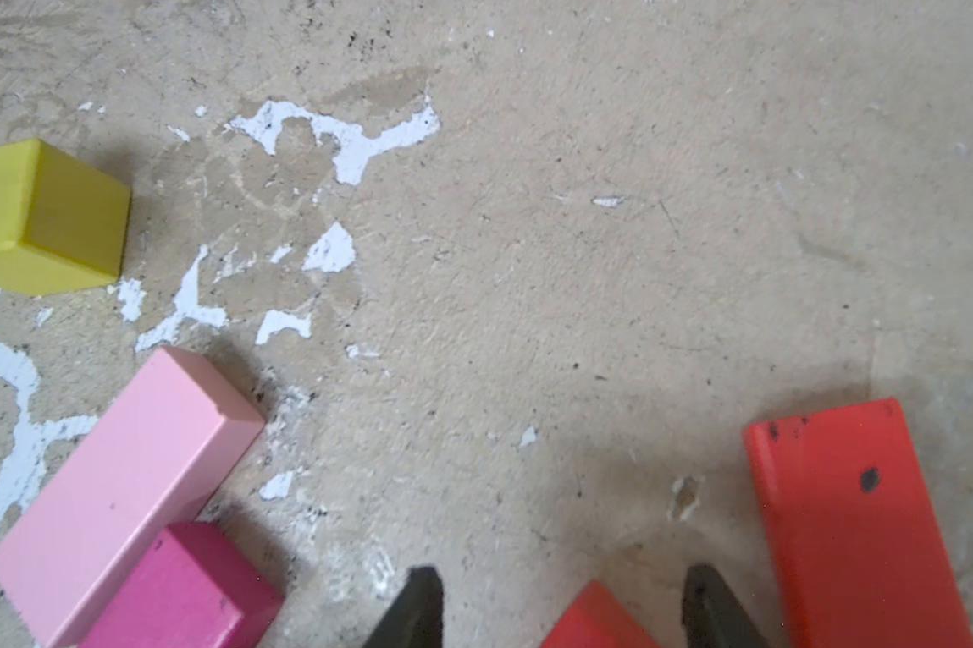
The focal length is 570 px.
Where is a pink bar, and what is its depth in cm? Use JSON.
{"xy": [145, 473], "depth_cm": 13.4}
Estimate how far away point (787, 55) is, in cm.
15.5
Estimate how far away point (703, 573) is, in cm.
9.0
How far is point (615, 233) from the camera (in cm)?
14.8
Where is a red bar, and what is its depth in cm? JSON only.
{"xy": [884, 645], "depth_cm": 10.2}
